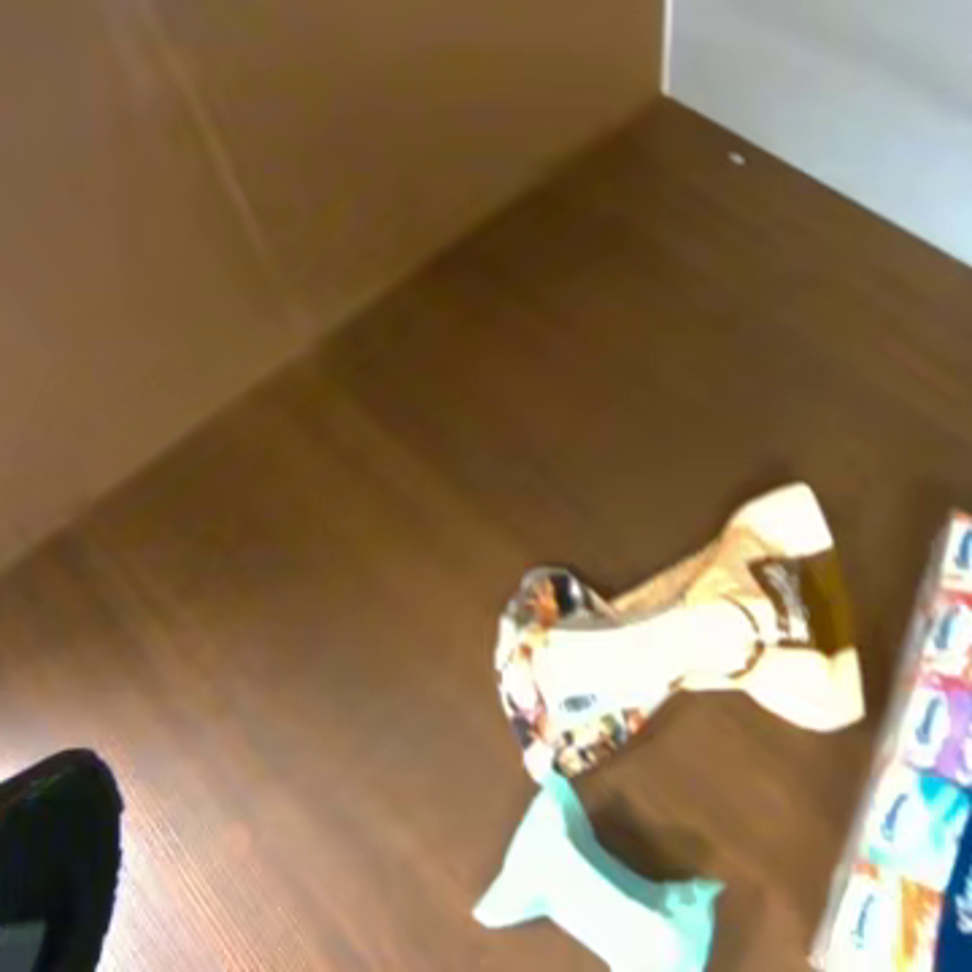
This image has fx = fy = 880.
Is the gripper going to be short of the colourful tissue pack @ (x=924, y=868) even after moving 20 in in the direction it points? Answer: No
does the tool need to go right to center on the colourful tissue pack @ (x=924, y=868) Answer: Yes
